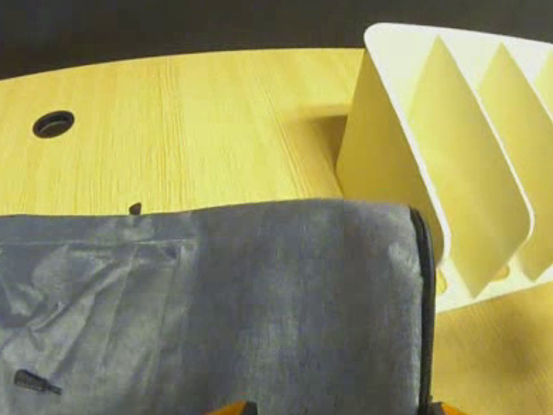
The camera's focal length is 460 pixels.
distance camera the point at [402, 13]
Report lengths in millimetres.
658
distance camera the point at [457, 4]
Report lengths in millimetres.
645
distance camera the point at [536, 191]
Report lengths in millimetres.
398
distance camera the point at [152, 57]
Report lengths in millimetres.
653
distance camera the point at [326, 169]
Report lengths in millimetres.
524
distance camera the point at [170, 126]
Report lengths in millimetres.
555
